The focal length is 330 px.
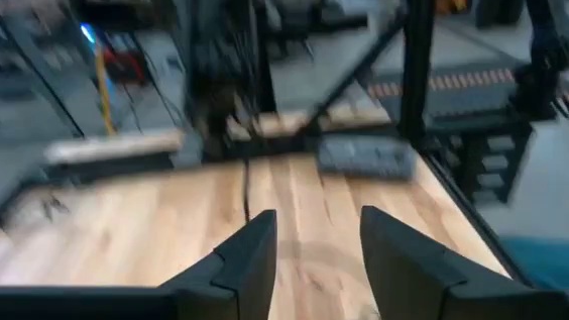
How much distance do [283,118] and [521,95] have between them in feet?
1.559

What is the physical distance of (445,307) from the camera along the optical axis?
0.059 meters

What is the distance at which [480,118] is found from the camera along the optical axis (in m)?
0.627

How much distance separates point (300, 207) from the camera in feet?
1.627

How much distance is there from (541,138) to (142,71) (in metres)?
3.367

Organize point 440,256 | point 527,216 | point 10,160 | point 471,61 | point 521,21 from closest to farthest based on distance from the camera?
point 440,256
point 527,216
point 10,160
point 471,61
point 521,21

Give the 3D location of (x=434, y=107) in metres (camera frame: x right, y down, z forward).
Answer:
(1.020, -0.357, 2.201)

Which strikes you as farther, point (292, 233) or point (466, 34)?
point (466, 34)

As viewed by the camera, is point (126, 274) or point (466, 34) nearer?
point (126, 274)

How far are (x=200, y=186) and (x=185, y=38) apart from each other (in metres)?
0.410

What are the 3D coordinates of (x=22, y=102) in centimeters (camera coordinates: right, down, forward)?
(-272.6, -59.8, 344.8)

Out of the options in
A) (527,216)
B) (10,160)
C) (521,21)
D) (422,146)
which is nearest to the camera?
(422,146)

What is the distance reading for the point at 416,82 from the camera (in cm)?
54.5

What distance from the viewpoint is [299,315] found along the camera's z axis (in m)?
0.347

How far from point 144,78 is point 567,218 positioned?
3.488 m

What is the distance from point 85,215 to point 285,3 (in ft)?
1.579

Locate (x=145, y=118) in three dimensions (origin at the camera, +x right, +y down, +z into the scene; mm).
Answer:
(-1151, -343, 2744)

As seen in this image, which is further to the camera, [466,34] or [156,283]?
[466,34]

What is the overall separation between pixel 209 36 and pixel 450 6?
4828mm

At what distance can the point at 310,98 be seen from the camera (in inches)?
106.74

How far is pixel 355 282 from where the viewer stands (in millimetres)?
374

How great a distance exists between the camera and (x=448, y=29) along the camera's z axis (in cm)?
377.5

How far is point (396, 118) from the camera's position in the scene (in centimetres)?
63.2
